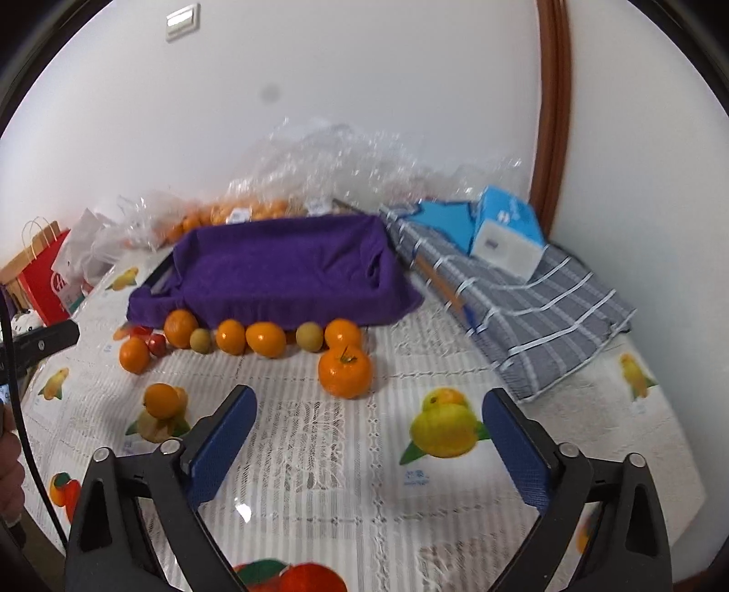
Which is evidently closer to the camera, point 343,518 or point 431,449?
point 343,518

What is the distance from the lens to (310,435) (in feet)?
0.63

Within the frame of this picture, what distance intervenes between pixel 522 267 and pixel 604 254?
0.27 m

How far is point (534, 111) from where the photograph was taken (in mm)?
428

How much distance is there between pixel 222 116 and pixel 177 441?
2.053ft

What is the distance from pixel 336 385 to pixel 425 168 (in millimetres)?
460

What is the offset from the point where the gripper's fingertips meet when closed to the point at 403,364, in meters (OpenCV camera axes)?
(0.029, 0.011, 0.115)

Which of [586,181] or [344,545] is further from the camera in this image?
[586,181]

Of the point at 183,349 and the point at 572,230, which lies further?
the point at 572,230

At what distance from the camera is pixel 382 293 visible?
26.4cm

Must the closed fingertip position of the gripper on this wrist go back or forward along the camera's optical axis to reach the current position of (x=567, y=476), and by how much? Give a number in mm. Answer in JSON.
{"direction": "back", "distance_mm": 79}

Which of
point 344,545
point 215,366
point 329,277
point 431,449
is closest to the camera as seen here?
point 344,545

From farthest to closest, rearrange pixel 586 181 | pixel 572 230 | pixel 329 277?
pixel 572 230, pixel 586 181, pixel 329 277

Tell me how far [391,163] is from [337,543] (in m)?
0.56

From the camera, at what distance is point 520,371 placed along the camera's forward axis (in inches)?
7.86

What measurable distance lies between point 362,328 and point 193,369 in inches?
6.98

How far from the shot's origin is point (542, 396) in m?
0.21

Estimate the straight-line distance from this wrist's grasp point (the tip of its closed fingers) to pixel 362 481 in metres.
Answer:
0.09

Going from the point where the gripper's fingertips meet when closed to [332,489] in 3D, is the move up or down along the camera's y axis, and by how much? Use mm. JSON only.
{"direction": "down", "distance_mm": 82}

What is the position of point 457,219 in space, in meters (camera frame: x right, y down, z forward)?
(0.135, -0.141, 0.402)

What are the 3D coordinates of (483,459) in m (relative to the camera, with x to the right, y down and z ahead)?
(0.082, 0.108, 0.170)

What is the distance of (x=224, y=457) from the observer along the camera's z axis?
0.07 metres

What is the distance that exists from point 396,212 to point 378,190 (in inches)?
5.59

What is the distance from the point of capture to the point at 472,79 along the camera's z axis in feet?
1.31

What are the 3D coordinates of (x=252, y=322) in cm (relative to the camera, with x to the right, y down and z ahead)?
(-11.8, 1.2, 26.6)

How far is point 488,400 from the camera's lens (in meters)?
0.10

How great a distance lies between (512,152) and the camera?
0.50 meters
